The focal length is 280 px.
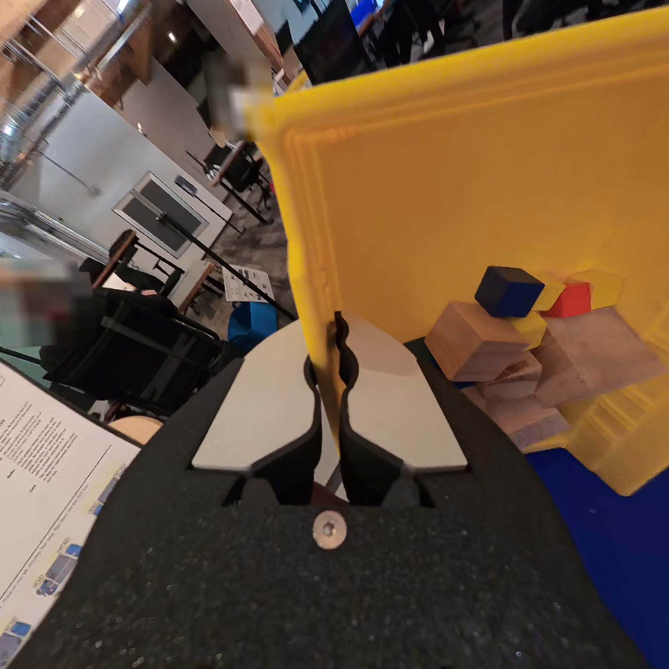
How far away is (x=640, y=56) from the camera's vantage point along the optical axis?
0.071 metres

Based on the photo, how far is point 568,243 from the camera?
0.595 feet

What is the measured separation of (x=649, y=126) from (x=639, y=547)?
0.304 metres

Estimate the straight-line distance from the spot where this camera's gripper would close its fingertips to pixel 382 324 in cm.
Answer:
7.1

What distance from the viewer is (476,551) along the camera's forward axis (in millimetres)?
46

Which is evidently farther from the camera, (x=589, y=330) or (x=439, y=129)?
(x=589, y=330)

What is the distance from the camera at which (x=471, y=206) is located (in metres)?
0.164

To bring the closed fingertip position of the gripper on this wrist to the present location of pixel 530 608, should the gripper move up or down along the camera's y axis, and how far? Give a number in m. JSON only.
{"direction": "down", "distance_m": 0.049}

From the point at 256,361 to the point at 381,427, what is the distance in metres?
0.047

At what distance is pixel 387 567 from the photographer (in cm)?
4.5

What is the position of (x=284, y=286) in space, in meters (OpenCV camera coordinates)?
(-0.478, -0.458, 2.665)

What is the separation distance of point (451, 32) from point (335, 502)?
4.133m

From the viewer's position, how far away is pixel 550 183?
0.160 metres

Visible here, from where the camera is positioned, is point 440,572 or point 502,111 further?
point 502,111

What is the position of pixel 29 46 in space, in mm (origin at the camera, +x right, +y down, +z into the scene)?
(-3707, -3504, 3411)

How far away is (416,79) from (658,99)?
172mm

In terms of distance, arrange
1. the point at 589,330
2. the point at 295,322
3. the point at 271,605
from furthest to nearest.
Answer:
the point at 589,330 → the point at 295,322 → the point at 271,605

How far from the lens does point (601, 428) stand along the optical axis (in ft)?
0.748

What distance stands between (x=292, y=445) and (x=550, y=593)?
5.1 centimetres

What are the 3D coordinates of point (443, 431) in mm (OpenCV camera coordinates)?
(27, 24, 71)

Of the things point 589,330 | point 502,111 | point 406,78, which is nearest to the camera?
point 406,78

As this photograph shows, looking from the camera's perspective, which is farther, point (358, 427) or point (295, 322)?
point (295, 322)

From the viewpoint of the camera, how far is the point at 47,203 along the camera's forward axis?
15.376 feet

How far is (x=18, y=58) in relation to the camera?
358.4 cm

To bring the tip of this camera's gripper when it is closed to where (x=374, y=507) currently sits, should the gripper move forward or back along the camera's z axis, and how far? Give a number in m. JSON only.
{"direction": "back", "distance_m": 0.091}

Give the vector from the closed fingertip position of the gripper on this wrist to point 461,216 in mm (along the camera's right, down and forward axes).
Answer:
(77, -61, 23)

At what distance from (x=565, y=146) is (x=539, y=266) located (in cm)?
6.8
